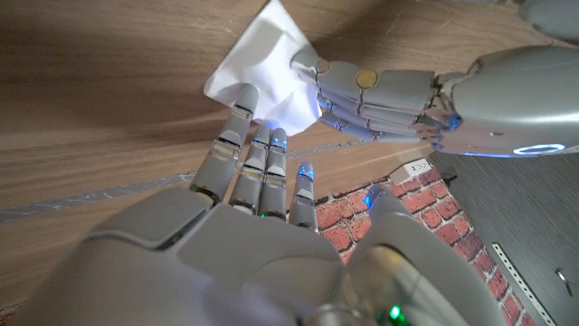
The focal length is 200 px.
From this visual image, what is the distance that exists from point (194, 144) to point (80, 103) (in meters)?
0.077

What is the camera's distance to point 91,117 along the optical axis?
0.126m

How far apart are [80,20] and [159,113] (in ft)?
0.196

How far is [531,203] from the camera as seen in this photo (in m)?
1.273

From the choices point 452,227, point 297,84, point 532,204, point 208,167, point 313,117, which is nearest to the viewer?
point 208,167

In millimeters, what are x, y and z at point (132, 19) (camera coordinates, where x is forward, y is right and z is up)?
(97, -78, 67)

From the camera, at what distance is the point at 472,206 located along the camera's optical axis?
1.518m

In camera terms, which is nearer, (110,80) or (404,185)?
(110,80)

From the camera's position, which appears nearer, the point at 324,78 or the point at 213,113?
the point at 324,78

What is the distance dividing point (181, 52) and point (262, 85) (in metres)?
0.054

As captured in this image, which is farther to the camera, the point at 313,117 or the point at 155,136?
the point at 313,117

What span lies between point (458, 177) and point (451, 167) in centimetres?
8.8

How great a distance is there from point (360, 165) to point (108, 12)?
455mm

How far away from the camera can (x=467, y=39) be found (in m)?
0.234

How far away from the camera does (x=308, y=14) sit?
131mm

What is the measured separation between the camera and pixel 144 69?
117mm

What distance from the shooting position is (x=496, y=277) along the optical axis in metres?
0.700

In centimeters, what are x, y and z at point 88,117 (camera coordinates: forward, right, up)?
(12.5, -12.8, 3.0)

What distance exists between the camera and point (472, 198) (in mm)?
1513

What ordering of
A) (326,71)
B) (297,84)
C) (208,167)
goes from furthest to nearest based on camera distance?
(297,84), (326,71), (208,167)

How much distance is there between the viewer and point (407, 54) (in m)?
0.209

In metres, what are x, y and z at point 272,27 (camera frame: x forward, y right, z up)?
(0.128, -0.013, 0.084)

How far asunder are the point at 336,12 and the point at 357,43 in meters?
0.040
